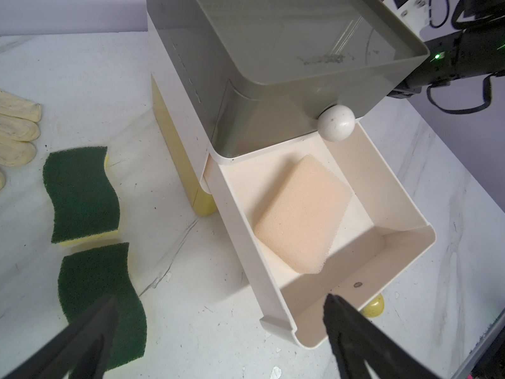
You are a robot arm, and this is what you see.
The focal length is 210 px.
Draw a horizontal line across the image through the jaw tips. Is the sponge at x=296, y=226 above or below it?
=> above
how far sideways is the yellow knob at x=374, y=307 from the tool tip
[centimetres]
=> right: 14.5
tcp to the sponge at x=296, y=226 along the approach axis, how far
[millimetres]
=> 118
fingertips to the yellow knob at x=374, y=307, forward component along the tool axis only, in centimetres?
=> 7.0
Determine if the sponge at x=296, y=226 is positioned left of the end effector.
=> nope
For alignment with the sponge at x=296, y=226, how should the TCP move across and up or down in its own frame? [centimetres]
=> right: 7.7, down: 4.8
